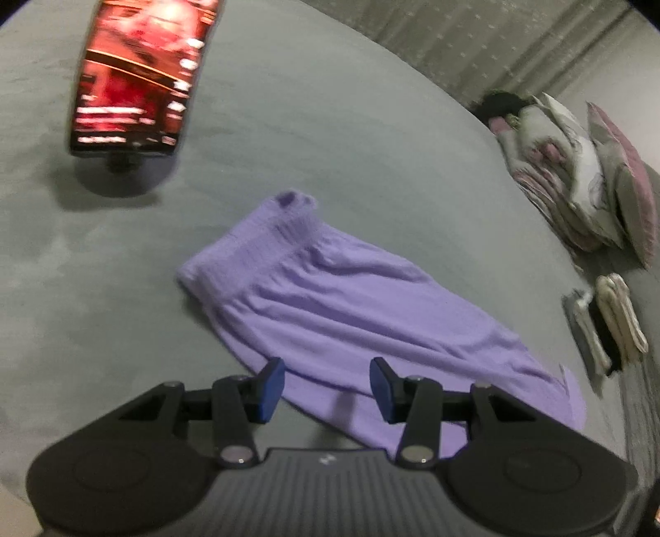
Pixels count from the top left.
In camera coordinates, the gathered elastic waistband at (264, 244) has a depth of 18.8cm.
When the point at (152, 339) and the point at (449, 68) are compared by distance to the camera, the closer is the point at (152, 339).
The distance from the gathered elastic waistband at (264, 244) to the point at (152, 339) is 8.9cm.
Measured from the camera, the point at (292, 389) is 16.4cm away.
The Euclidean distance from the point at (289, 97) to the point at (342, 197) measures 18.0cm.
